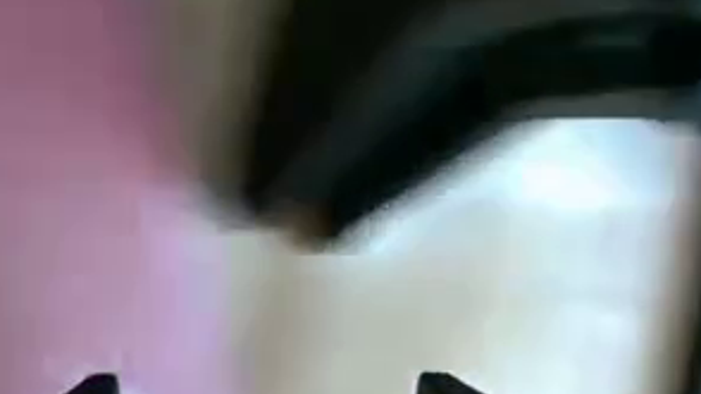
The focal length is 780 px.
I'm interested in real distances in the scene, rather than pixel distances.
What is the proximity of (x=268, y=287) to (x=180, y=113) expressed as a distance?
0.044 meters

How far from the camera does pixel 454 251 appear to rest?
238 mm

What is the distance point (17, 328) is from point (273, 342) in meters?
0.065

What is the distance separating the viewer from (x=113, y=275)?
0.134 m

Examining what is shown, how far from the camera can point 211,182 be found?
155mm

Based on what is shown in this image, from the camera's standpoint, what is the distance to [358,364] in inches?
7.81

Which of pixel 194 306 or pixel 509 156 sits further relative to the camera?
pixel 509 156

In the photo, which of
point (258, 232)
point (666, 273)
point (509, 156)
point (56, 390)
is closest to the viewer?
point (56, 390)

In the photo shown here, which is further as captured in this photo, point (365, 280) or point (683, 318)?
point (683, 318)

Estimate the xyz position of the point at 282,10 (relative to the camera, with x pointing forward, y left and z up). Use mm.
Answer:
(151, 13, 35)

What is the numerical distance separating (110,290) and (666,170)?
0.337m

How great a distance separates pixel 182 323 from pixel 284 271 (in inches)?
1.28

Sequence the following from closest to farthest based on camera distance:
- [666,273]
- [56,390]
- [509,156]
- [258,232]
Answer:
1. [56,390]
2. [258,232]
3. [509,156]
4. [666,273]

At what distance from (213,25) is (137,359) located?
0.067m

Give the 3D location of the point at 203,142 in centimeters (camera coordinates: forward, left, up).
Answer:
(15.3, 2.9, 1.1)

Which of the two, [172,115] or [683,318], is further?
[683,318]

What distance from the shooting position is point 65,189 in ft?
0.414

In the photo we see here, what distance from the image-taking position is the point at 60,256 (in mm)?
125

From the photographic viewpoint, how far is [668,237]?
0.419m

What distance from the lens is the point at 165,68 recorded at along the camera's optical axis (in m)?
0.145

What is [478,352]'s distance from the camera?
25.2 centimetres

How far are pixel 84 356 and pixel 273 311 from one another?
0.051 meters

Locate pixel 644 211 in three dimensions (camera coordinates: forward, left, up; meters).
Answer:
(0.385, -0.132, -0.008)
